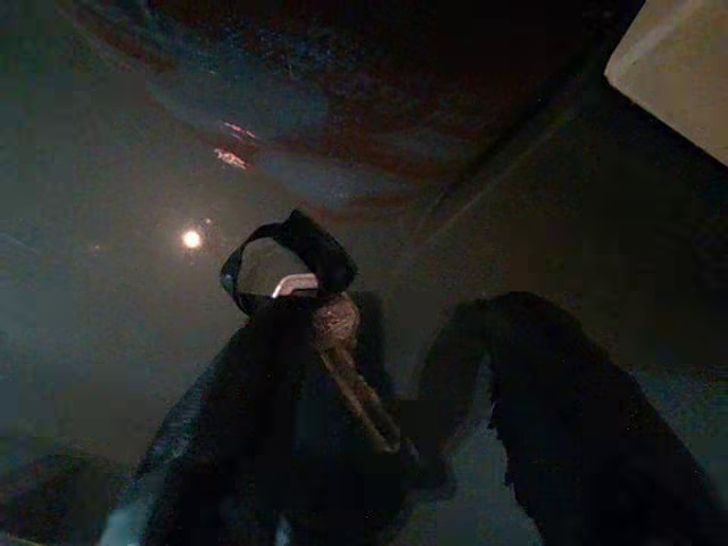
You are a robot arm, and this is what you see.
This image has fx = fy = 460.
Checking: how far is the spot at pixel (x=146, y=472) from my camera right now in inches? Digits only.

2.4

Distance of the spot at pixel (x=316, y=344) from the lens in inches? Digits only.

3.7

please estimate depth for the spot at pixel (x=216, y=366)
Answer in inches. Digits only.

2.9

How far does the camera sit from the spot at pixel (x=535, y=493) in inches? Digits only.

2.8

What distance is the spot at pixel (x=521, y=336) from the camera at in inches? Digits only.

3.2

